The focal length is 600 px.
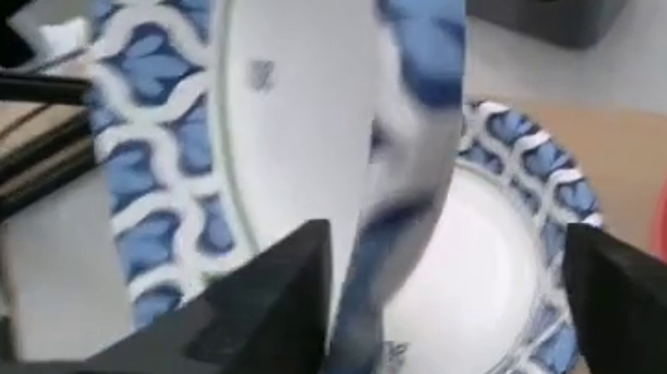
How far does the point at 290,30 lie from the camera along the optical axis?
0.609 ft

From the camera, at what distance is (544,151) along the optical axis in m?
0.29

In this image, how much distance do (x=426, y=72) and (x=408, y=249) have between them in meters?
0.03

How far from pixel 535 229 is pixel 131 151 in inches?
7.52

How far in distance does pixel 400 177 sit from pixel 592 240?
3.7 centimetres

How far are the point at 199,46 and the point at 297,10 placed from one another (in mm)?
43

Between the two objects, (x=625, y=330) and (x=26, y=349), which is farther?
(x=26, y=349)

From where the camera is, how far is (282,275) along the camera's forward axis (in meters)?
0.08

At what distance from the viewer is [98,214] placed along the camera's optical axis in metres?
0.64

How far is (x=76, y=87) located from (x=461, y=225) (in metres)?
0.41

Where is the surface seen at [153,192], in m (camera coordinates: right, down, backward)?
(-0.059, 0.001, -0.207)

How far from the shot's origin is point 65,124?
696 mm

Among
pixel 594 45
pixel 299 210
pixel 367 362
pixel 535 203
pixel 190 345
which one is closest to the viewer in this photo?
pixel 190 345

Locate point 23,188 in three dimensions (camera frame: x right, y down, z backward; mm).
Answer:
(-331, 1, -676)

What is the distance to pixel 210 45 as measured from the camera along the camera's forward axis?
206mm

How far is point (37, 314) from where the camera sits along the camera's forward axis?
0.59 meters

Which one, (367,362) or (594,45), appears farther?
(594,45)

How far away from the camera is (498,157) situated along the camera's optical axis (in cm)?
32.0

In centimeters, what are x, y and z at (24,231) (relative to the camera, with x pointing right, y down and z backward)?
(-31.8, 4.4, -65.7)

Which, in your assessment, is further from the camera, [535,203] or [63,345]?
[63,345]

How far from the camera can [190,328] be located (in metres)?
0.07

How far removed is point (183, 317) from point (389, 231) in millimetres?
30

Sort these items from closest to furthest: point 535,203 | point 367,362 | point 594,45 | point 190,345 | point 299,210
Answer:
1. point 190,345
2. point 367,362
3. point 299,210
4. point 535,203
5. point 594,45
